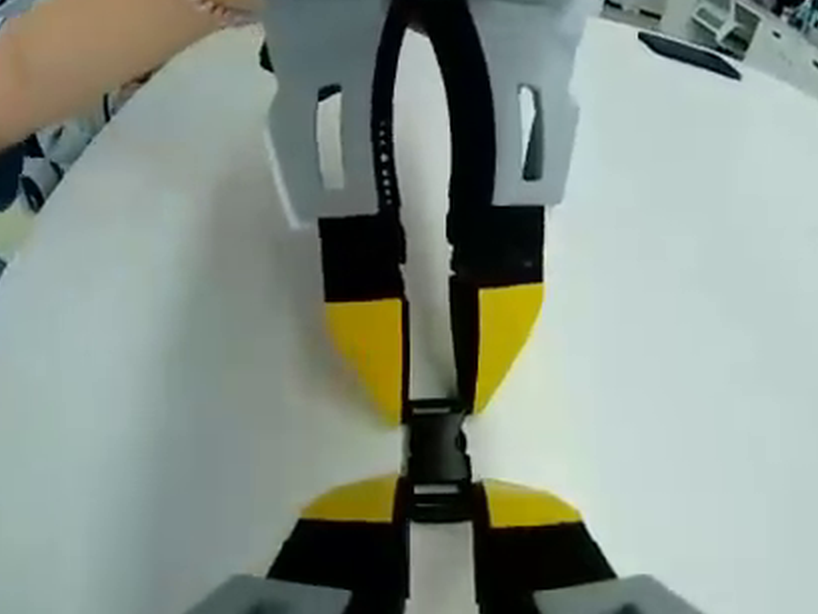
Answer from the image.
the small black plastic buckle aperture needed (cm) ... 1.9
